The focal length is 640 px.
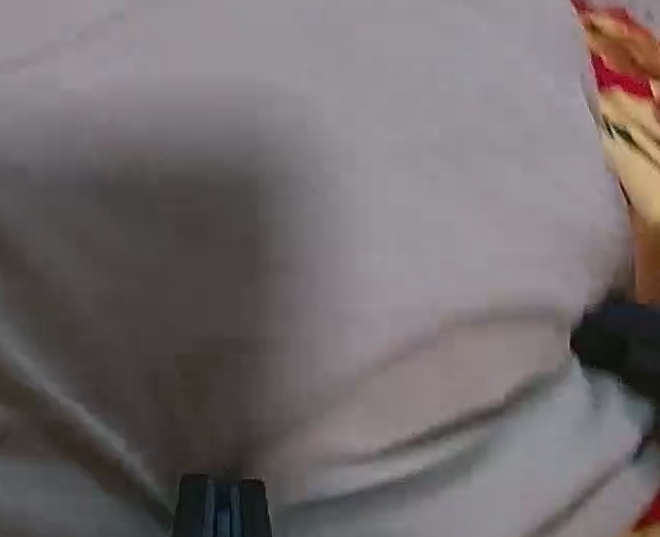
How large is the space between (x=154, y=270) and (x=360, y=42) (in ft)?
0.223

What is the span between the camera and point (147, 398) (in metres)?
0.103

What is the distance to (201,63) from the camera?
0.367 feet

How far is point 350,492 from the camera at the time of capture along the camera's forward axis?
117mm

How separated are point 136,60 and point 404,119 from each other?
0.056 meters

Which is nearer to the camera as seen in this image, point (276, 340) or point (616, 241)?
point (276, 340)

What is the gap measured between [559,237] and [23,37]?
13.0 cm

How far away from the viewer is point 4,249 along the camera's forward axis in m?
0.092

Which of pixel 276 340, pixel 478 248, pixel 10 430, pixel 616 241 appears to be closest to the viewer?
pixel 10 430

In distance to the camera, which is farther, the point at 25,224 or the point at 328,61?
the point at 328,61

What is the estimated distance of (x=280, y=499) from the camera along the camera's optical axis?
11.2 centimetres

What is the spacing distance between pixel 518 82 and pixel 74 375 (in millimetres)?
129

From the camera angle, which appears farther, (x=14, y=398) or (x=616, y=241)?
(x=616, y=241)

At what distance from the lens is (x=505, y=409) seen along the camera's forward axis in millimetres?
141

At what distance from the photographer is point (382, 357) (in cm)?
12.1

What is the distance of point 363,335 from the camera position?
4.67 inches

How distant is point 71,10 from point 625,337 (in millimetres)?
164

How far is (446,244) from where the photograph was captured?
13.1 cm

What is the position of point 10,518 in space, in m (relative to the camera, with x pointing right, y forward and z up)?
(-0.051, 0.088, -0.040)

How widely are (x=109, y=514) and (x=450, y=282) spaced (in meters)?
0.080

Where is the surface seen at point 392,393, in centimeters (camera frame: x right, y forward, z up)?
(1.3, 12.3, -2.4)

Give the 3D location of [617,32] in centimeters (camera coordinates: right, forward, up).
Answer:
(19.9, 37.9, 16.1)

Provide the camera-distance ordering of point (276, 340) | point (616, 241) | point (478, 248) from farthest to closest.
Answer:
point (616, 241), point (478, 248), point (276, 340)
